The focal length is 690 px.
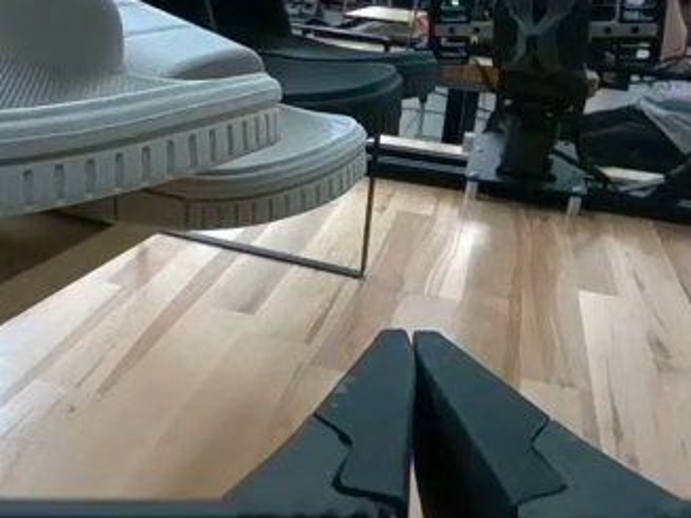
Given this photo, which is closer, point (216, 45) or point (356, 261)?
point (216, 45)

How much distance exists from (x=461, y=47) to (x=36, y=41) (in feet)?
1.875

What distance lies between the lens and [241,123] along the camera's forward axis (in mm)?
146

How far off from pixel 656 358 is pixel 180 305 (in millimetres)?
329

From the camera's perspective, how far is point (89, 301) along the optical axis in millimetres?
475

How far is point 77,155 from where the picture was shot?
4.68 inches

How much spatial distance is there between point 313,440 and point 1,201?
77 mm

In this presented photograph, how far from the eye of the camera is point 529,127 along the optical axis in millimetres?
719

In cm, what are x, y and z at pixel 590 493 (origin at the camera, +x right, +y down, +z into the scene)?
(2.1, 2.0, 5.9)

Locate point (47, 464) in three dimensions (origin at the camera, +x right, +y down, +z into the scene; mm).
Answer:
(-143, 99, 332)

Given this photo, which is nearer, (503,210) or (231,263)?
(231,263)

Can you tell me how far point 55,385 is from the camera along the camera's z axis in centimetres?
38.7

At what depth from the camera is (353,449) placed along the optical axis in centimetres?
6.8

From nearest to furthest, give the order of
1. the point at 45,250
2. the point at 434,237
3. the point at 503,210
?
the point at 45,250 → the point at 434,237 → the point at 503,210

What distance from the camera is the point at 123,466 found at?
13.22 inches

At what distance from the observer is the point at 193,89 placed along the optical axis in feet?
0.454

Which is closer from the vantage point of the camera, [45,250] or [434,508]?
[434,508]

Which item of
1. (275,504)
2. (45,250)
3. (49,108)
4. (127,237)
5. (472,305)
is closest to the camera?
(275,504)

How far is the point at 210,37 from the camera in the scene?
26.4cm

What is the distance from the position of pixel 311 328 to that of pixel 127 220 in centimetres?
26.4

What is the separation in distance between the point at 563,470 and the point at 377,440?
0.018 m

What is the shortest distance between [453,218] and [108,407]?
398 mm

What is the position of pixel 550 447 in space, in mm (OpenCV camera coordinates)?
(20, 19, 67)
